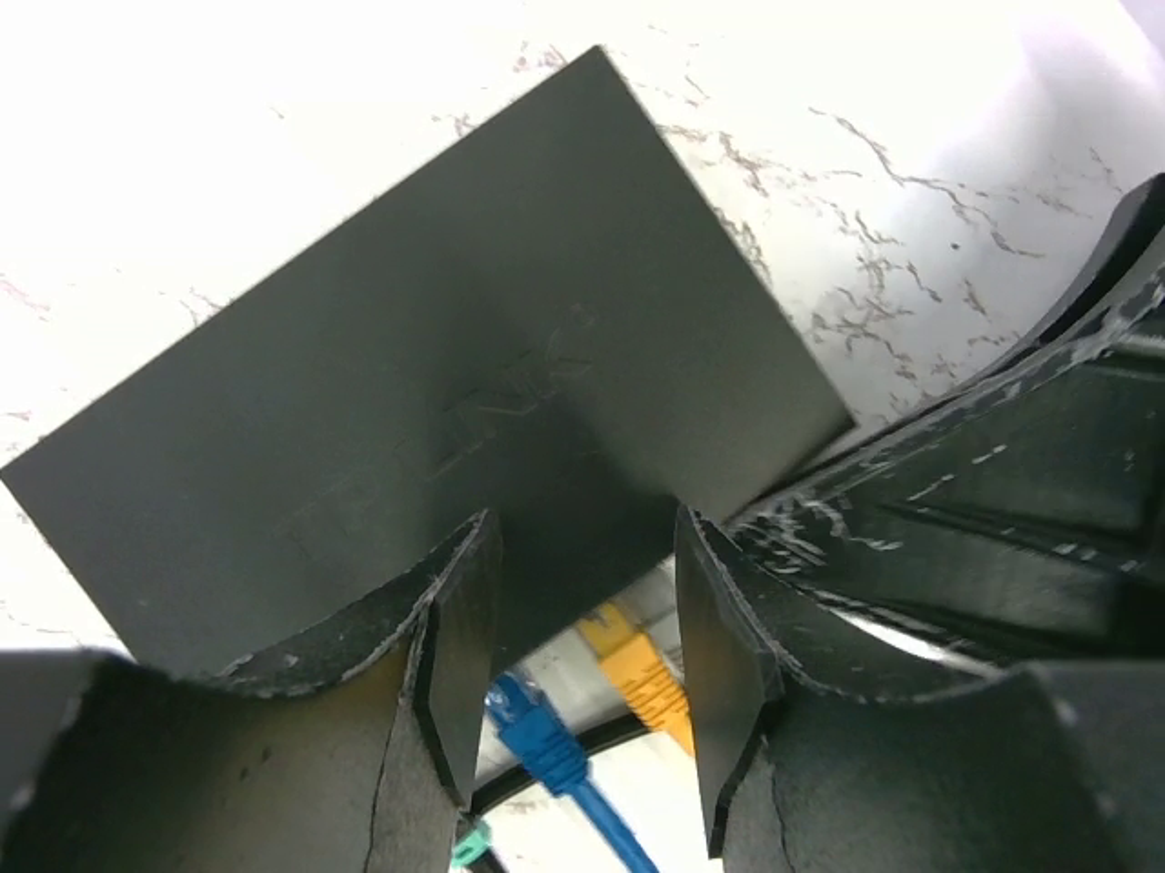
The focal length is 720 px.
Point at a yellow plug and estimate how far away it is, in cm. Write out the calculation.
Pixel: (638, 675)
Edges: (623, 698), (667, 665)
Apparent size = sqrt((667 - 623)^2 + (698 - 665)^2) = 55 px
Real size: about 1.3 cm
Distance = focal length * real size / apparent size = 720 * 1.3 / 55 = 17.0 cm
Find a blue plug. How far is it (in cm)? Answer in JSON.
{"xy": [528, 719], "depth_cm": 16.8}
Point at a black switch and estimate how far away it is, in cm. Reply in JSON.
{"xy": [455, 364], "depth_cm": 15.2}
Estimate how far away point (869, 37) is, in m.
0.175
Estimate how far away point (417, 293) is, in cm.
15.1
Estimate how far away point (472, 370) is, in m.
0.152
